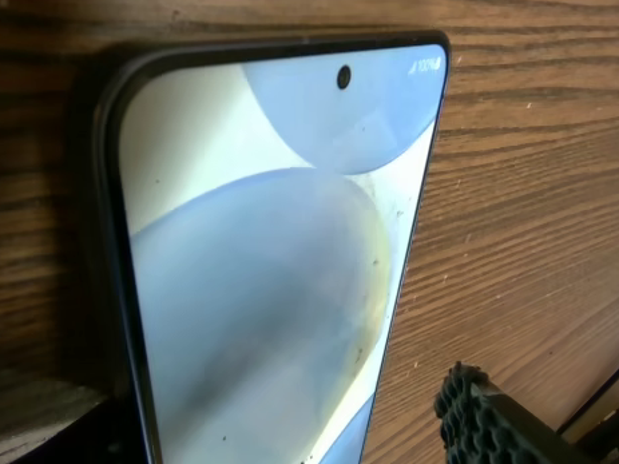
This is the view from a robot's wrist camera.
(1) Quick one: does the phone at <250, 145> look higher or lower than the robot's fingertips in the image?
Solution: Higher.
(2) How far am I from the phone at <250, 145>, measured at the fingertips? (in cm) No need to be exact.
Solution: 6 centimeters.
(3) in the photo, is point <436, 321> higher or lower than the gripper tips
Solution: Higher.
